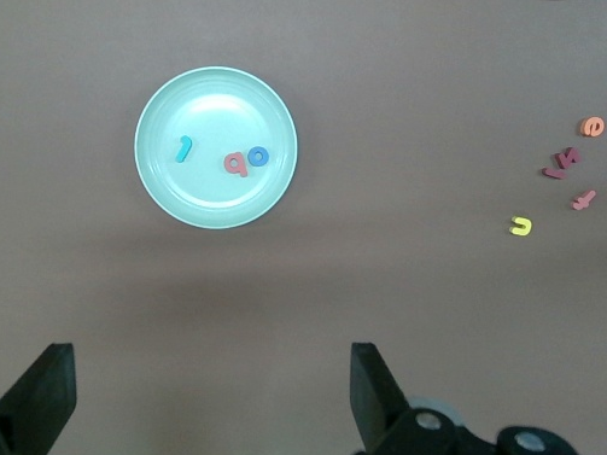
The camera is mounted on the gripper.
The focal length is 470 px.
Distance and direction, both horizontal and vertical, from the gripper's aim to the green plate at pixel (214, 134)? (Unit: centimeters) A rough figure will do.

3 centimetres left / 8 centimetres up.

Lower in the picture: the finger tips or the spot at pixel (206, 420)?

The spot at pixel (206, 420).

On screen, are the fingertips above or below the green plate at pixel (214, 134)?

Below.

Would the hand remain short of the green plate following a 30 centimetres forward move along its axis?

Yes.

